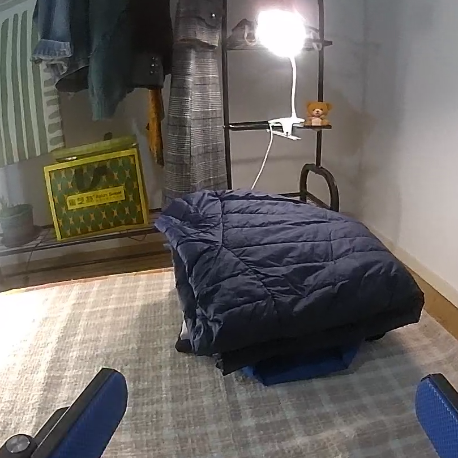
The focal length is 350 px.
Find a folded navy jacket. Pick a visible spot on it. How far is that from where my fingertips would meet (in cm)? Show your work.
Where the fingertips would meet: pixel (272, 362), depth ≈ 12.9 cm
Folded navy jacket: pixel (295, 272), depth ≈ 40.3 cm
Forward = object depth - fingertip depth = 40.3 - 12.9 = 27.4 cm
Right of the fingertips ≈ 2.9 cm
Down from the fingertips ≈ -2.9 cm
Straight-line distance = √(forward² + right² + down²) = √(27.4² + 2.9² + (-2.9)²) = 27.7 cm
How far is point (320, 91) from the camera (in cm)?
111.4
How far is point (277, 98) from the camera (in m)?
1.30
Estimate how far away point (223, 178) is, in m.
1.09
